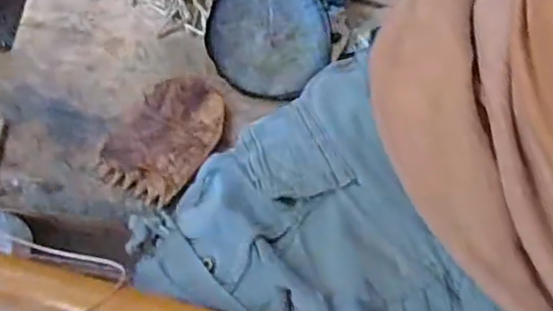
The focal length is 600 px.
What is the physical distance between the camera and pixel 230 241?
347 millimetres

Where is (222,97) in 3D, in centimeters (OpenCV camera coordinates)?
(-4.3, -4.6, 46.9)

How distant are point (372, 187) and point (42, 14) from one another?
32.8 cm

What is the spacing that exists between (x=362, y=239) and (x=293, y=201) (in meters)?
0.042

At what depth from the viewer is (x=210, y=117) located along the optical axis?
45.7cm

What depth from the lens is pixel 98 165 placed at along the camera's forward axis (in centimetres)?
43.1

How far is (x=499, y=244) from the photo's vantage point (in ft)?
1.059

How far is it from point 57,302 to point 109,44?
236mm

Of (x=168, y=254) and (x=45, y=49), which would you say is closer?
(x=168, y=254)

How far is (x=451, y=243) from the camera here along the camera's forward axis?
1.059 feet

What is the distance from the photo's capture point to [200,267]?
13.87 inches

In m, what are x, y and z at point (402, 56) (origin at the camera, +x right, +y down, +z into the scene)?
(0.066, -0.054, 0.336)

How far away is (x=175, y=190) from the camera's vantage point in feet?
1.414

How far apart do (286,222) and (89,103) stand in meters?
0.212

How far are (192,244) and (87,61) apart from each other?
8.08 inches

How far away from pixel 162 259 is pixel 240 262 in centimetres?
5.5

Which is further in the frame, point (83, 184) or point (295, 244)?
point (83, 184)

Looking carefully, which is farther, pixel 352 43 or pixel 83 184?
pixel 352 43

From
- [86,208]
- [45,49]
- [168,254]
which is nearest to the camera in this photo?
[168,254]

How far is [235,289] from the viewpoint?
347 millimetres

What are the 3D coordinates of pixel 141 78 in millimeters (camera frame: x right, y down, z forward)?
(-111, -63, 478)

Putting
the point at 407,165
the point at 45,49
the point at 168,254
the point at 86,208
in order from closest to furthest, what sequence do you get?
the point at 407,165, the point at 168,254, the point at 86,208, the point at 45,49

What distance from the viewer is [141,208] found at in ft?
1.435
